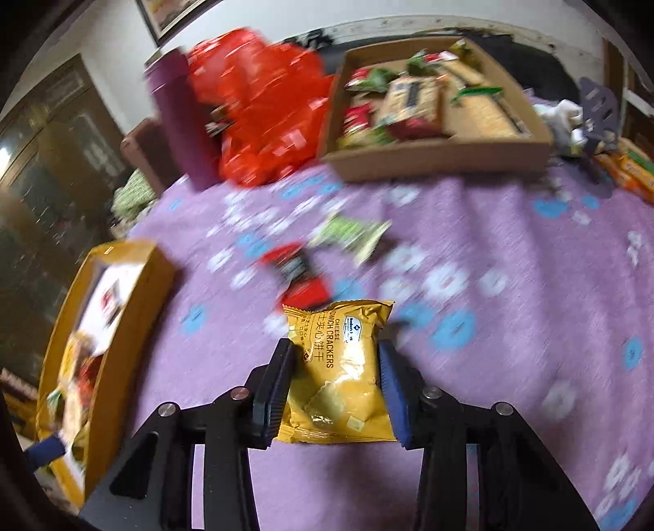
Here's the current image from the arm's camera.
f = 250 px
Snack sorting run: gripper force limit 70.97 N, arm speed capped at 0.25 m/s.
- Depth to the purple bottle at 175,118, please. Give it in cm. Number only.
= 23.0
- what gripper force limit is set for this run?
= The gripper force limit is 70.97 N.
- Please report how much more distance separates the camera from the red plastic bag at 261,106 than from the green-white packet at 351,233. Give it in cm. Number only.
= 5.2
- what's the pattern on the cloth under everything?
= white and blue flowers
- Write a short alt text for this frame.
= A black gripper reaches a shiny yellow snack packet on a purple floral cloth, with boxes of snacks and a red bag around it.
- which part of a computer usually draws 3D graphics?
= the GPU
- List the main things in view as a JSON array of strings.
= ["yellow cracker packet", "red packet", "green packet", "cardboard box of snacks", "yellow box with packets", "red plastic bag", "purple bottle", "floral cloth", "black gripper"]
